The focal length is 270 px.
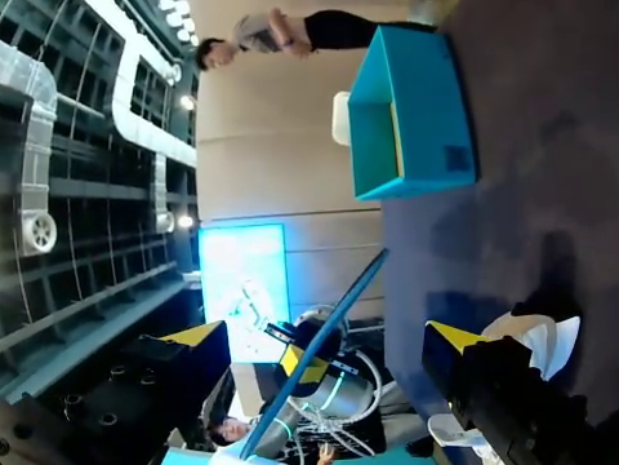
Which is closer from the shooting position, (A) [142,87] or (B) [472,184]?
(B) [472,184]

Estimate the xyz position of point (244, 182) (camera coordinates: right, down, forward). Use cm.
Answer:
(-50.8, -38.2, 204.5)

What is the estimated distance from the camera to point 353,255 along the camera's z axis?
212.5cm

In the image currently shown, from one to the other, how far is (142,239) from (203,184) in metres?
4.53

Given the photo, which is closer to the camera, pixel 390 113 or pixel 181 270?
pixel 390 113

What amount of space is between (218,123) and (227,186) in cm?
52.6

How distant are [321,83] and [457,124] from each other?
74.65 inches

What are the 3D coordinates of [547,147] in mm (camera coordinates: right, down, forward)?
(285, -102, 221)

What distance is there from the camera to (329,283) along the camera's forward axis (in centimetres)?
214.6

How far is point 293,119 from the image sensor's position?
2.00m

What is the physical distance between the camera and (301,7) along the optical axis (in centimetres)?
155.0

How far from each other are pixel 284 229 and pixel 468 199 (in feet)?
5.27

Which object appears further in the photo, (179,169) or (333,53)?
(179,169)

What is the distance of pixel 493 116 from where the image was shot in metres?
0.32

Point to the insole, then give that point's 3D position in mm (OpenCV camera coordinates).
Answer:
(540, 342), at (233, 116, 184)

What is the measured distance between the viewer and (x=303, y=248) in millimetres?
2097

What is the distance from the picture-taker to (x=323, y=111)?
2.00 m

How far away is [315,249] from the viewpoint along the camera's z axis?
82.61 inches
